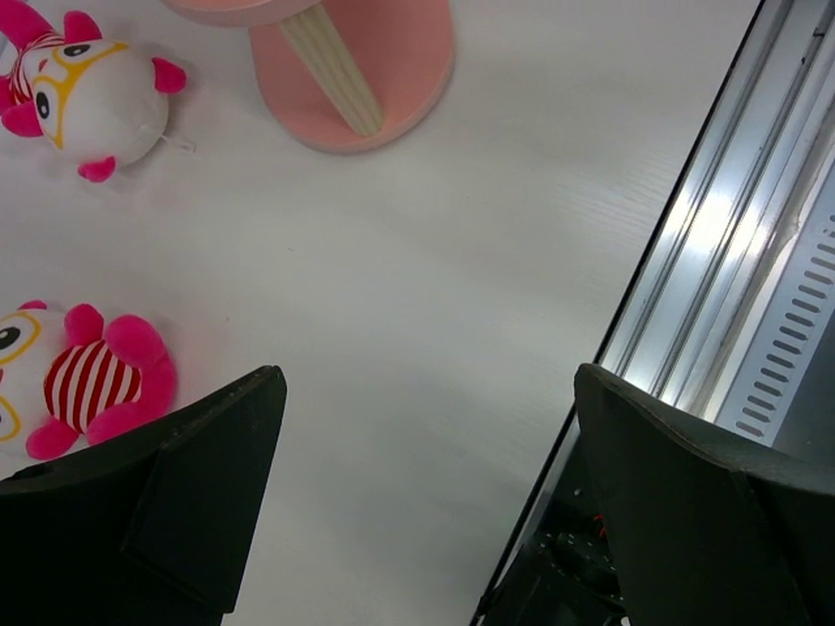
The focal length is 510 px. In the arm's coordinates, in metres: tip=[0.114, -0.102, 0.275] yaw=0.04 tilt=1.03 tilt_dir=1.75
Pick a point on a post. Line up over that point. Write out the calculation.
Post: at (342, 78)
Where the gripper would land: (508, 383)
Offset right in the picture ≈ -0.096 m
Offset up in the picture ≈ 0.205 m
Picture right, in the arm's axes = (cos(yaw), sin(yaw)) = (cos(0.04), sin(0.04)) = (0.999, 0.040)
Picture up, in the arm's axes = (-sin(yaw), cos(yaw)) = (-0.040, 0.999)
Move = offset right × picture right + offset up × picture up = -0.096 × (0.999, 0.040) + 0.205 × (-0.040, 0.999) = (-0.104, 0.201) m
New position = tip + move = (0.114, -0.102) + (-0.104, 0.201) = (0.010, 0.099) m
Distance to move = √((-0.104)² + 0.201²) = 0.226 m
Lined up before moving (within 0.02 m)? 0.226 ≥ 0.02, so no
